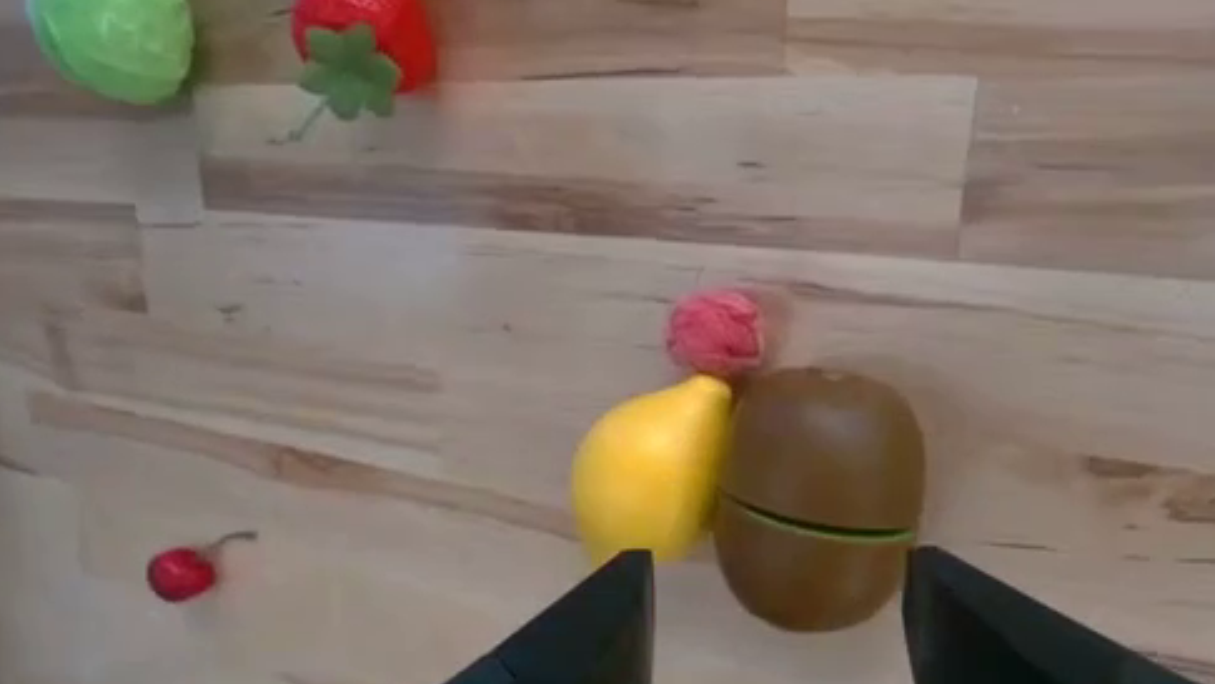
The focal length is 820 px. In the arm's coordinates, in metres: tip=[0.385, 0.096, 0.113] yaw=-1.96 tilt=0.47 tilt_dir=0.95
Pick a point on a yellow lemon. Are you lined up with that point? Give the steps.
Yellow lemon: pixel (652, 474)
Spot straight below the gripper: (955, 414)
Error right in the picture ≈ -0.068 m
Error up in the picture ≈ -0.015 m
Picture right, in the arm's axes = (cos(yaw), sin(yaw)) = (cos(-1.96), sin(-1.96)) = (-0.379, -0.925)
Picture up, in the arm's axes = (-sin(yaw), cos(yaw)) = (0.925, -0.379)
Move = error right * picture right + error up * picture up = -0.068 * (-0.379, -0.925) + (-0.015) * (0.925, -0.379) = (0.012, 0.069) m
Target = tip + move = (0.385, 0.096) + (0.012, 0.069) = (0.397, 0.165) m
Length of the move = sqrt(0.012^2 + 0.069^2) = 0.070 m
Lined up (within 0.02 m)? 0.070 >= 0.02, so no
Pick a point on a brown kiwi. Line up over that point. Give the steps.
Brown kiwi: pixel (820, 499)
Spot straight below the gripper: (955, 414)
Error right in the picture ≈ -0.020 m
Error up in the picture ≈ -0.014 m
Picture right, in the arm's axes = (cos(yaw), sin(yaw)) = (cos(-1.96), sin(-1.96)) = (-0.379, -0.925)
Picture up, in the arm's axes = (-sin(yaw), cos(yaw)) = (0.925, -0.379)
Move = error right * picture right + error up * picture up = -0.020 * (-0.379, -0.925) + (-0.014) * (0.925, -0.379) = (-0.005, 0.024) m
Target = tip + move = (0.385, 0.096) + (-0.005, 0.024) = (0.380, 0.120) m
Length of the move = sqrt((-0.005)^2 + 0.024^2) = 0.025 m
Lined up already (within 0.02 m)? 0.025 >= 0.02, so no
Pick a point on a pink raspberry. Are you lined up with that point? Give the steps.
Pink raspberry: pixel (720, 329)
Spot straight below the gripper: (955, 414)
Error right in the picture ≈ -0.057 m
Error up in the picture ≈ 0.021 m
Picture right, in the arm's axes = (cos(yaw), sin(yaw)) = (cos(-1.96), sin(-1.96)) = (-0.379, -0.925)
Picture up, in the arm's axes = (-sin(yaw), cos(yaw)) = (0.925, -0.379)
Move = error right * picture right + error up * picture up = -0.057 * (-0.379, -0.925) + 0.021 * (0.925, -0.379) = (0.041, 0.045) m
Target = tip + move = (0.385, 0.096) + (0.041, 0.045) = (0.426, 0.141) m
Length of the move = sqrt(0.041^2 + 0.045^2) = 0.061 m
Lined up (within 0.02 m)? 0.061 >= 0.02, so no
